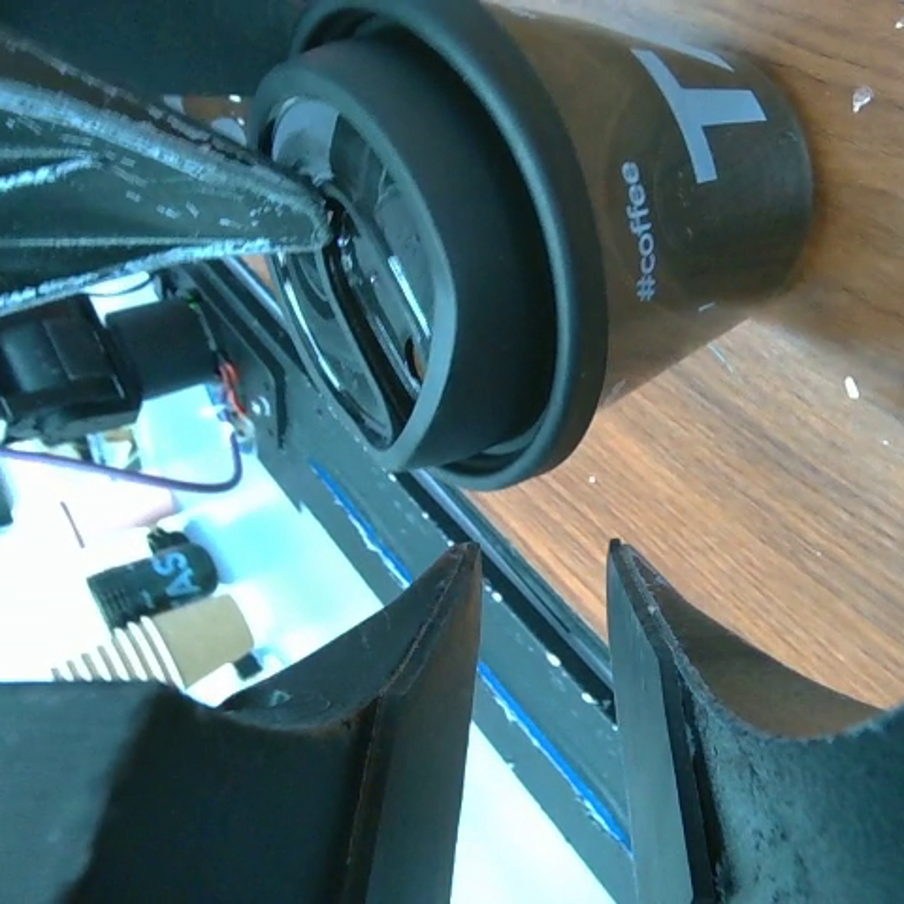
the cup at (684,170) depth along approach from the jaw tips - 3.8 centimeters
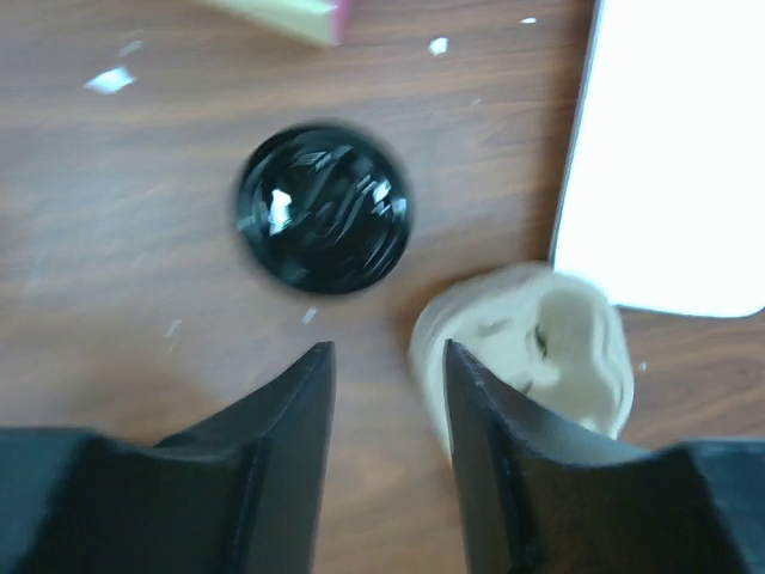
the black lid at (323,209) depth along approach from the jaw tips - 11.6 centimeters
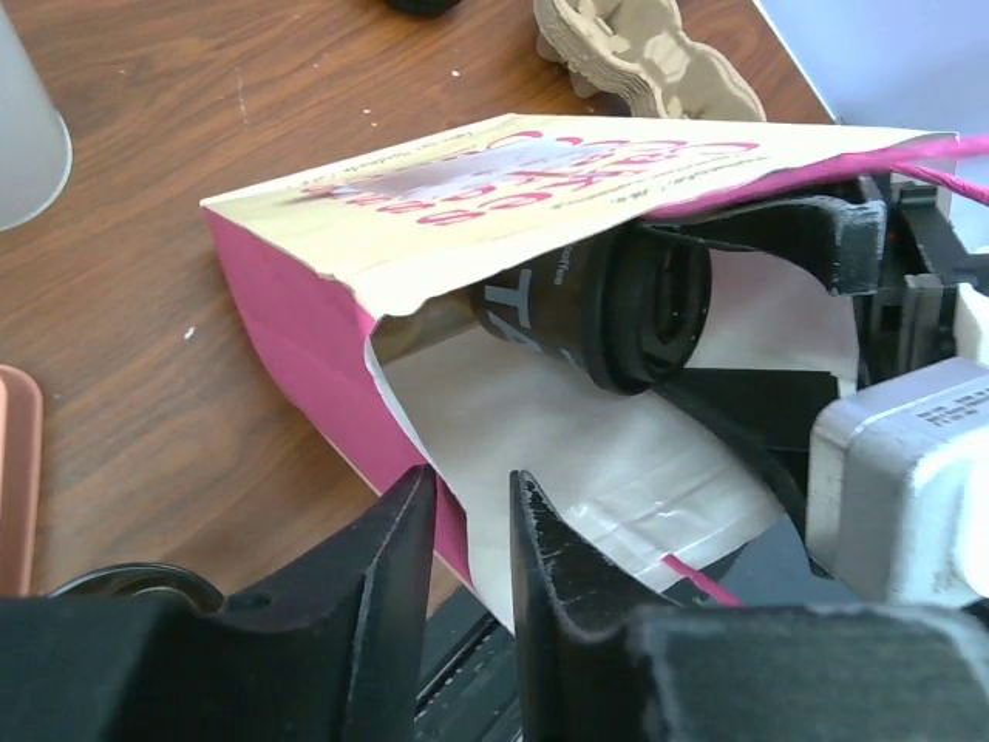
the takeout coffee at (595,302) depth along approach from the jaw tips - 10.3 centimeters
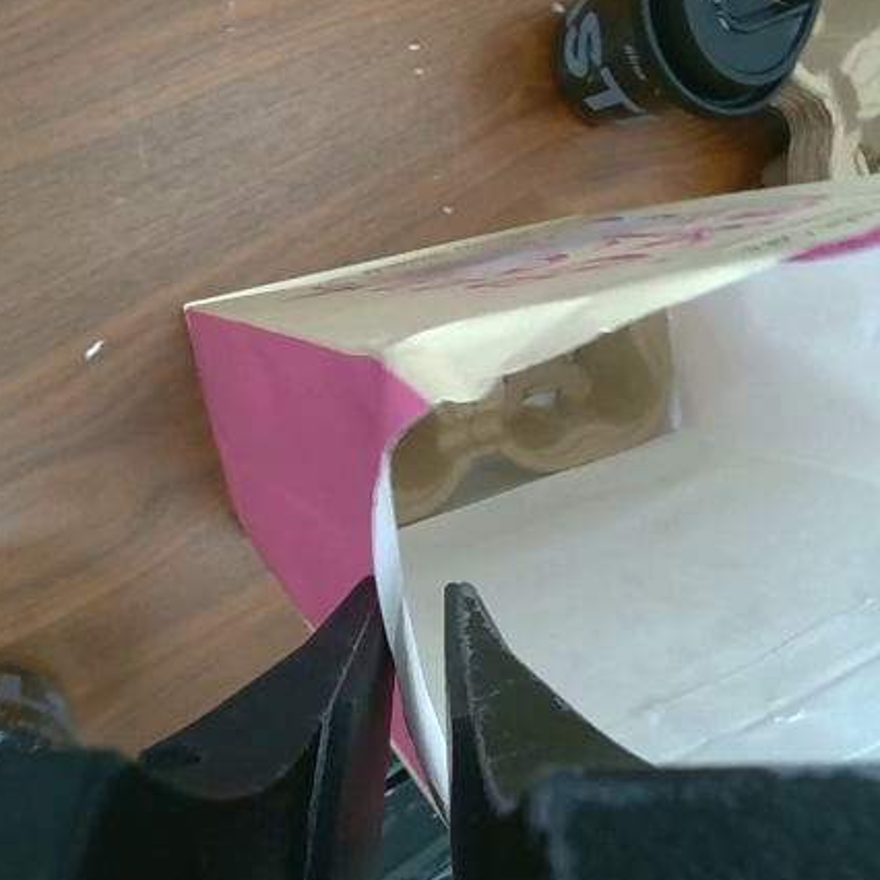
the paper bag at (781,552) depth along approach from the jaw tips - 8.8 centimeters
